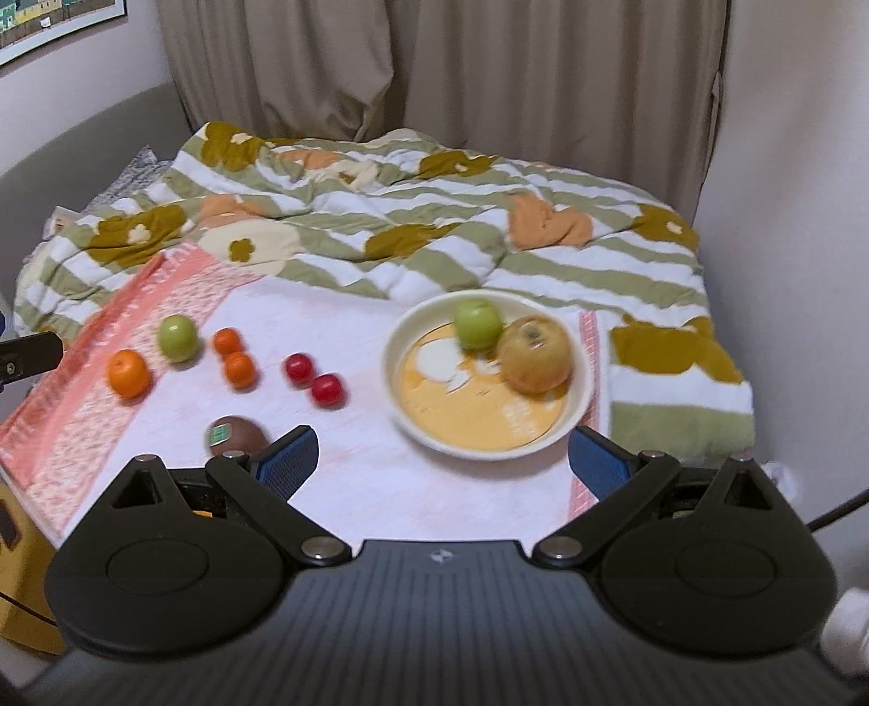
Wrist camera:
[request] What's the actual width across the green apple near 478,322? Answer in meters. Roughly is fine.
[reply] 0.05 m.
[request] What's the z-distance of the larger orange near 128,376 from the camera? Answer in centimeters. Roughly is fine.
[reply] 35 cm.
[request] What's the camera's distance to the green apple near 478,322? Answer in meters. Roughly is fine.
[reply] 0.39 m.
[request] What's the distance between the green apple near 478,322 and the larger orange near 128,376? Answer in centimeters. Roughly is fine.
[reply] 39 cm.
